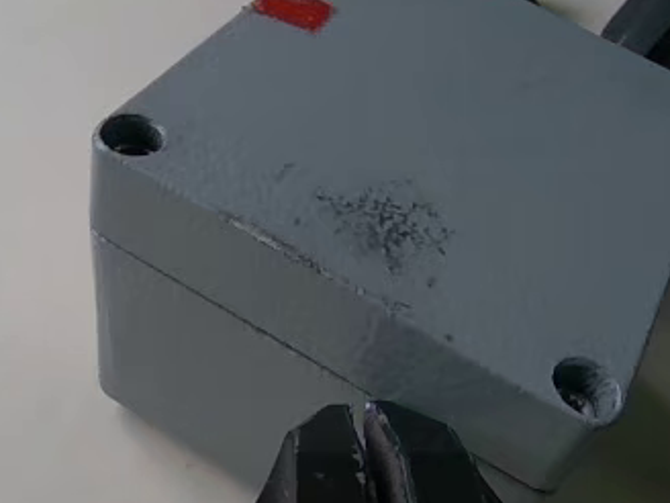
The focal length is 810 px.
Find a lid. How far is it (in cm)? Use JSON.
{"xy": [448, 142], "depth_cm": 11.0}
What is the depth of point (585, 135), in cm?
11.6
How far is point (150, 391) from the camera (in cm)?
12.8
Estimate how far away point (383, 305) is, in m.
0.09
